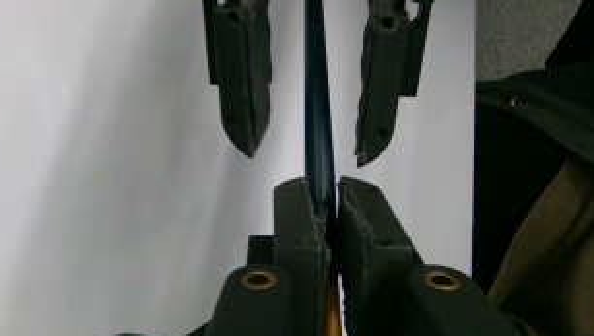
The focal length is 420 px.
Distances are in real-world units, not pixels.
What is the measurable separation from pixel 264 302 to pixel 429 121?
0.603 ft

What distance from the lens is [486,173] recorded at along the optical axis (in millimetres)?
334

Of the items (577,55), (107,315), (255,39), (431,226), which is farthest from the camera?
(577,55)

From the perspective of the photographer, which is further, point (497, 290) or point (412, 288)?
point (497, 290)

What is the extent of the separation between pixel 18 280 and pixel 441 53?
245 mm

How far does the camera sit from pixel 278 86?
0.747 ft

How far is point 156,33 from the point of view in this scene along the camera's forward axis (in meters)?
0.235

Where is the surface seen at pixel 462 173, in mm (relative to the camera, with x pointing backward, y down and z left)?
(-216, 3, -84)

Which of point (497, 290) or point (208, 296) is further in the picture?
point (497, 290)

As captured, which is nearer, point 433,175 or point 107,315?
point 107,315

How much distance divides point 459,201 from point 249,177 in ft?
0.344

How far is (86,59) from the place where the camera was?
0.749ft

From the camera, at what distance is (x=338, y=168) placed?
0.214 m

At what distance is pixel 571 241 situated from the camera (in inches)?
11.47

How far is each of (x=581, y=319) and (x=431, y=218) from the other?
0.142 meters

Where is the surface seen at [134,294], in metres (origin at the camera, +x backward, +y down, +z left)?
(-0.188, 0.058, 0.074)

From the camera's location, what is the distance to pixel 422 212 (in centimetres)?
20.8

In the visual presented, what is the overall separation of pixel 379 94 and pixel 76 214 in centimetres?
16.4

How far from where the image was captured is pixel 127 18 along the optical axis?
0.782 feet

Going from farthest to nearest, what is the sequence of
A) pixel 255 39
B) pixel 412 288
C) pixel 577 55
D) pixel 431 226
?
pixel 577 55 > pixel 431 226 > pixel 255 39 > pixel 412 288

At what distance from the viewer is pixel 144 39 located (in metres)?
0.234

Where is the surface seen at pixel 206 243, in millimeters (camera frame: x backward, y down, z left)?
(-198, 36, 43)

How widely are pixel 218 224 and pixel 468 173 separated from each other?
128 millimetres
